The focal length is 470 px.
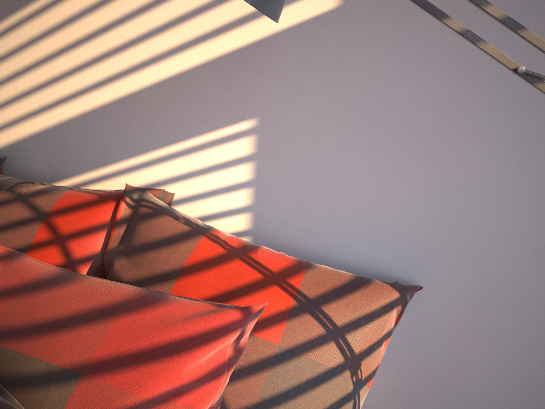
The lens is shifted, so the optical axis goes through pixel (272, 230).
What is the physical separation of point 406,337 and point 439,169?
44cm

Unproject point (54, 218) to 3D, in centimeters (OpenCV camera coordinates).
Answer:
(-56, -3, 121)

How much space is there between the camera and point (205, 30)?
48.1 inches

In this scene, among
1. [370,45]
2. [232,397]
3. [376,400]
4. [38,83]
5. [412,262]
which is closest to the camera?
[232,397]

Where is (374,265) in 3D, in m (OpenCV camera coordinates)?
(0.26, 0.09, 1.20)

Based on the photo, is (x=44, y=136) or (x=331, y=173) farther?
(x=44, y=136)

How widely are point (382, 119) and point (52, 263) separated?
874mm

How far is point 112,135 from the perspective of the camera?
4.71 ft

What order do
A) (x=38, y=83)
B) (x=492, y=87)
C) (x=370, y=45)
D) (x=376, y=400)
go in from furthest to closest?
1. (x=38, y=83)
2. (x=376, y=400)
3. (x=370, y=45)
4. (x=492, y=87)

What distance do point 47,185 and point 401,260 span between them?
39.9 inches

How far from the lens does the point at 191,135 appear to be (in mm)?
1319

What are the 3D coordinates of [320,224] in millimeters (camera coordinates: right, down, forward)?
(126, -16, 1229)

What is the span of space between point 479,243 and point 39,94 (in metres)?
1.38

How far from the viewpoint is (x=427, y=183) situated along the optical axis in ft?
3.59

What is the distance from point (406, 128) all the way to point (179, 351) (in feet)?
2.31

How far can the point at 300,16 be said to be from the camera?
111cm

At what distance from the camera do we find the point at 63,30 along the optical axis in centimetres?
141

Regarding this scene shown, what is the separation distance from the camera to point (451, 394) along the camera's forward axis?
1.20 metres

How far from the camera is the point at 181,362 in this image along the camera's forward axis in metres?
0.76

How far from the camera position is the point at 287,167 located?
123cm

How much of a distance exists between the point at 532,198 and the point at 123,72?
112cm

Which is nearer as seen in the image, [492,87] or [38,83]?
[492,87]

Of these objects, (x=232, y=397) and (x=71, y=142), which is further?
(x=71, y=142)
